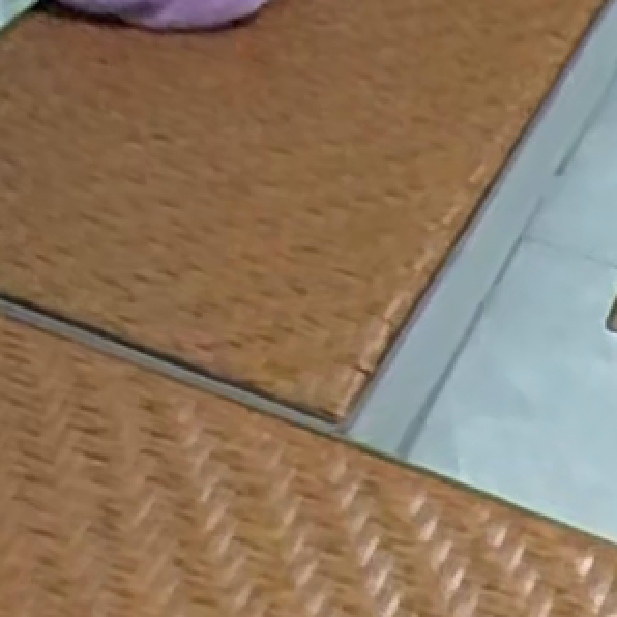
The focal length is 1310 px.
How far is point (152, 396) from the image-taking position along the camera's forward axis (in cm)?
86.7

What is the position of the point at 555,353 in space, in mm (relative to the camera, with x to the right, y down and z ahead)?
(278, 50, 1450)

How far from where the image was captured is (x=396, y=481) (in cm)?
81.9

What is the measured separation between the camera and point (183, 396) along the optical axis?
0.864m

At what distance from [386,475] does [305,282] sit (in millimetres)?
183

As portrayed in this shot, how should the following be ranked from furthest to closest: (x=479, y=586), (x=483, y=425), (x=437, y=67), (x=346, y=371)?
1. (x=483, y=425)
2. (x=437, y=67)
3. (x=346, y=371)
4. (x=479, y=586)

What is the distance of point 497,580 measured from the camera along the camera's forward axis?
30.54 inches

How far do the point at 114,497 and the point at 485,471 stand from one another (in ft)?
1.939

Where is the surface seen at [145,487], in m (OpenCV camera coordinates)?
(-0.100, 0.111, 0.822)

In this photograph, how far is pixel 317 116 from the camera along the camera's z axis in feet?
3.522

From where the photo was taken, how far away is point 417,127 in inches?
41.38

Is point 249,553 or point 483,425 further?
point 483,425

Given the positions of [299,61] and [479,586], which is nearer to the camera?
[479,586]

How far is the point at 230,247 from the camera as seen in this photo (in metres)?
0.978

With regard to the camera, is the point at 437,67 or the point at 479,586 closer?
the point at 479,586

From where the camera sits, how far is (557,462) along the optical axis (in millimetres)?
1343

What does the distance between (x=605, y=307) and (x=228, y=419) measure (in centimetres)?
79.7

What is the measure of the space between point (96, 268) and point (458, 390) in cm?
52.9

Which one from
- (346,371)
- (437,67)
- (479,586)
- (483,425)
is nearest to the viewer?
(479,586)

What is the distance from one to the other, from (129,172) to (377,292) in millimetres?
237

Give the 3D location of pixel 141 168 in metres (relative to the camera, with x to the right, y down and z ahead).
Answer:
(-0.131, -0.110, 1.044)

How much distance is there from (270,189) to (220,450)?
260mm

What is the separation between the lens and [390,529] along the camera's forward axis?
797mm
